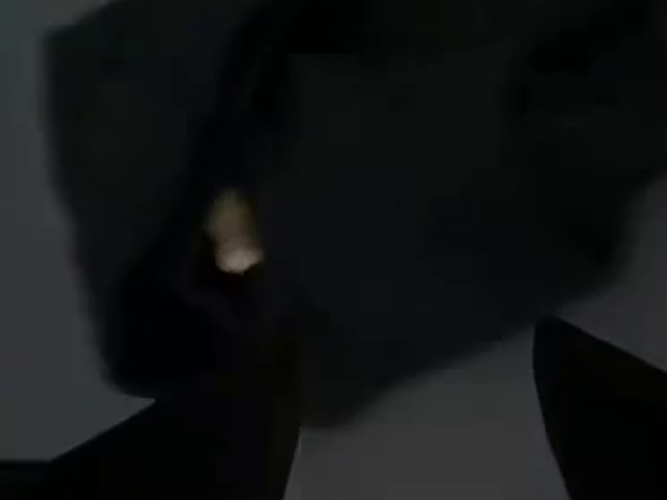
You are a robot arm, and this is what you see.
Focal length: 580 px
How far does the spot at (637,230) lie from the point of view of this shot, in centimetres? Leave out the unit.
17.2
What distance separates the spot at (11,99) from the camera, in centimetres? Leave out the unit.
26.3
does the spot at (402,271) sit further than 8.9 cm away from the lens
Yes
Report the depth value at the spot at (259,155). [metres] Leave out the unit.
0.177
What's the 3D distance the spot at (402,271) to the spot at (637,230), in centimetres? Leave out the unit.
7.2
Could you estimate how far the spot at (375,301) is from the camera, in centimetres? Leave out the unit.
18.6
